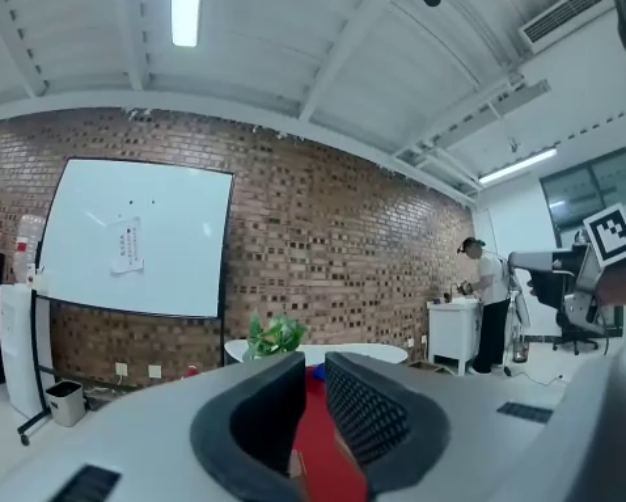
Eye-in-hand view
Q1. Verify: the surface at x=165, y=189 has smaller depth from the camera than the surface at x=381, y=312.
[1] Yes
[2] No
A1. 1

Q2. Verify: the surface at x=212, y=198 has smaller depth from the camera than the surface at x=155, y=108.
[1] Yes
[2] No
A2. 1

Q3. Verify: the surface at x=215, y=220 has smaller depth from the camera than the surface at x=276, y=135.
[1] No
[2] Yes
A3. 2

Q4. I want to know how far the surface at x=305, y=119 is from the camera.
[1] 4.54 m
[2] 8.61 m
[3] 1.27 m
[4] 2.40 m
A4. 4

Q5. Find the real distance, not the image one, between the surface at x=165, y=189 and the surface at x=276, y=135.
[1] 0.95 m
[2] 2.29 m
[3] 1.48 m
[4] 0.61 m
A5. 3

